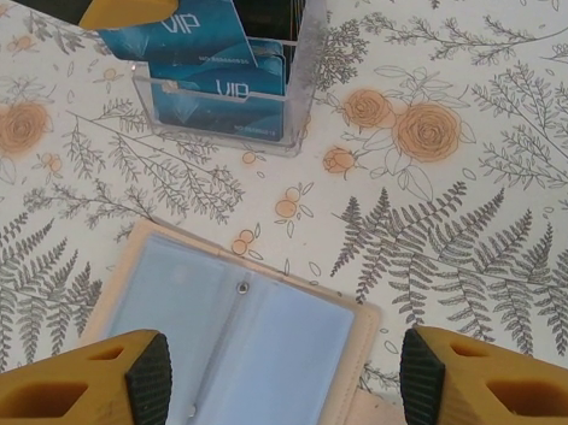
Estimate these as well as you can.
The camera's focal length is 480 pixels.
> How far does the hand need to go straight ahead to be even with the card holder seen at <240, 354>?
Around 12.5cm.
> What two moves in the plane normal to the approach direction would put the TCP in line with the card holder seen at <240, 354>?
Left by 2.5cm; down by 13.2cm.
